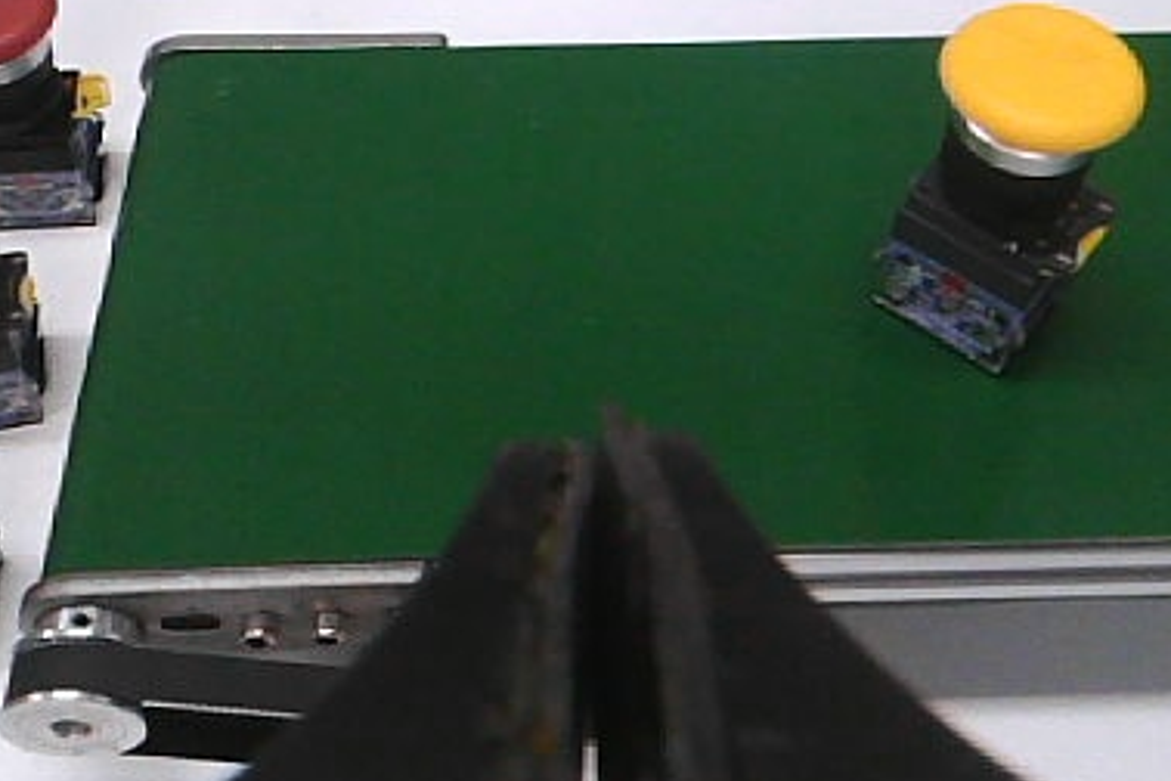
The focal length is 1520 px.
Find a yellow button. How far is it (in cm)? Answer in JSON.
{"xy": [1033, 72], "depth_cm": 28.9}
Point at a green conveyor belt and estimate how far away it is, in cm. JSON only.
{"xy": [401, 258], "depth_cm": 35.4}
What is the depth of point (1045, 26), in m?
0.297
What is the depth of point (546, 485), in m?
0.106
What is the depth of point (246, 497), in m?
0.311
